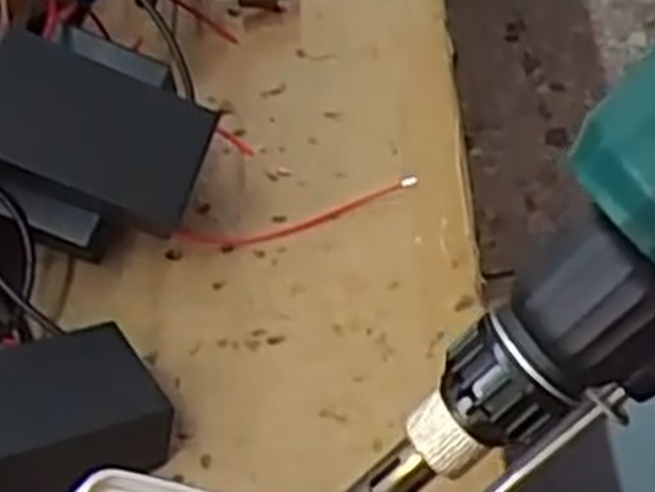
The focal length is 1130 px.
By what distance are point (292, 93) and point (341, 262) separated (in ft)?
0.204

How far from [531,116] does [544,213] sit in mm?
146

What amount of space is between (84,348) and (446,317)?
3.05 inches

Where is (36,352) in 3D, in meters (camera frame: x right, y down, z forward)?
(-0.059, 0.022, 0.235)

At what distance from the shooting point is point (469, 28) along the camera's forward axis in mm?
1448

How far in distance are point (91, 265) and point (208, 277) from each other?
0.029 m

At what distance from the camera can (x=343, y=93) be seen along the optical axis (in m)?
0.303

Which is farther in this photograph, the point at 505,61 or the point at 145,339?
the point at 505,61

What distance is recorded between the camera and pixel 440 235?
0.264 m

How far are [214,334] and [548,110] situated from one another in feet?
3.844

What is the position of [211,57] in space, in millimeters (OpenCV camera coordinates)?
(-32, -52, 320)

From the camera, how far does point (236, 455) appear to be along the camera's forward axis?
0.778 ft

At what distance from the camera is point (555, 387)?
0.523ft

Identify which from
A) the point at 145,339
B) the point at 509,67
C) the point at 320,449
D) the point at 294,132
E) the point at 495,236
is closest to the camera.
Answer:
the point at 320,449

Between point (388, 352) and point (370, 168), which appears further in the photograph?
point (370, 168)

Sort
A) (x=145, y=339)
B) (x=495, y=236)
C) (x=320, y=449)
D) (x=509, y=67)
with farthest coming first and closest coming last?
(x=509, y=67)
(x=495, y=236)
(x=145, y=339)
(x=320, y=449)

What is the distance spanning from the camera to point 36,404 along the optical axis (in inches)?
8.80

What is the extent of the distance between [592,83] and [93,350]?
127.1cm

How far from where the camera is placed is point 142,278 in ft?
0.896

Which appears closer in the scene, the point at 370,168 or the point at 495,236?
the point at 370,168

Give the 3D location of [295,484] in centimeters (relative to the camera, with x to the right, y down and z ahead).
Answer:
(-0.7, 4.8, 23.0)

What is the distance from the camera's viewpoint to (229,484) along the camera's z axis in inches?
9.20

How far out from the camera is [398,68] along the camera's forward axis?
30.6 centimetres
